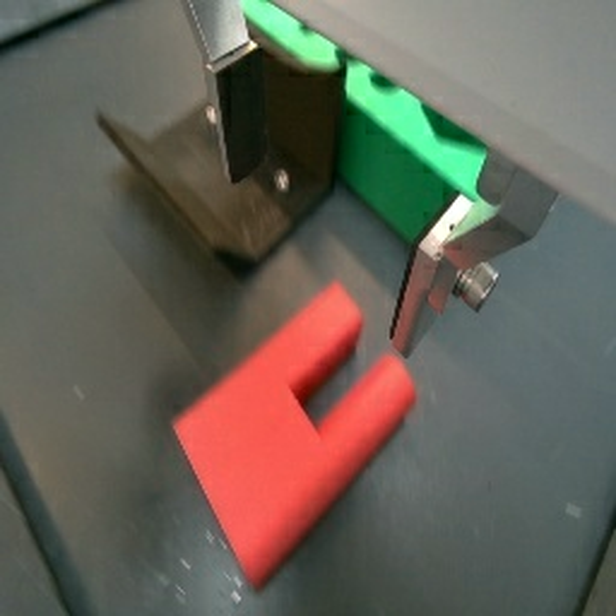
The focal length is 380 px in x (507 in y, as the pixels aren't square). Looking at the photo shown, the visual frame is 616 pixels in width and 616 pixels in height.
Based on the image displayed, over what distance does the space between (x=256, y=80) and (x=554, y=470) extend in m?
0.204

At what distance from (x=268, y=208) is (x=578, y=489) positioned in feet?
0.689

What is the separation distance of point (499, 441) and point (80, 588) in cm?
20.6

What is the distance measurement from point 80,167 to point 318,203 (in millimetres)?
175

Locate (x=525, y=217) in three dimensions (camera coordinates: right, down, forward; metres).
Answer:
(0.054, -0.016, 0.090)

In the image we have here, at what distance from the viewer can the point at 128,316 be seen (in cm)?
22.0

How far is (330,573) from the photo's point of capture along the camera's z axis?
0.548 feet

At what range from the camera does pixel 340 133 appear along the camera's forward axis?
0.254 metres

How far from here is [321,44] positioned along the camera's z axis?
259mm

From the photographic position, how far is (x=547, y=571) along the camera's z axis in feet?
0.559

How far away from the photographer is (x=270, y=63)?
24.6 cm

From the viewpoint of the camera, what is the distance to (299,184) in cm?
26.1

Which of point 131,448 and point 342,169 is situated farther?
point 342,169

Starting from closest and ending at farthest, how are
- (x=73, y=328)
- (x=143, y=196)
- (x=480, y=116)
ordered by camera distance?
(x=480, y=116) → (x=73, y=328) → (x=143, y=196)

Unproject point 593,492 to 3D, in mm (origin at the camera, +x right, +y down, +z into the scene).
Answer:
(146, 69, 186)

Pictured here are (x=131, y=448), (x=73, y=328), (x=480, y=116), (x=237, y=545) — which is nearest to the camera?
(x=480, y=116)

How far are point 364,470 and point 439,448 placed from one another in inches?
1.60

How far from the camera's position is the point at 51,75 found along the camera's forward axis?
0.317 metres

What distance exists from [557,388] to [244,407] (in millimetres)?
174

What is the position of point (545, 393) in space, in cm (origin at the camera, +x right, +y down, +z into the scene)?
(13.6, 3.6, 20.8)

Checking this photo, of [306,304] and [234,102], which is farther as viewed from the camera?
[306,304]

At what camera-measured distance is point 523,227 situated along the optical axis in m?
0.091

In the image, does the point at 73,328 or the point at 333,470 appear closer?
the point at 333,470
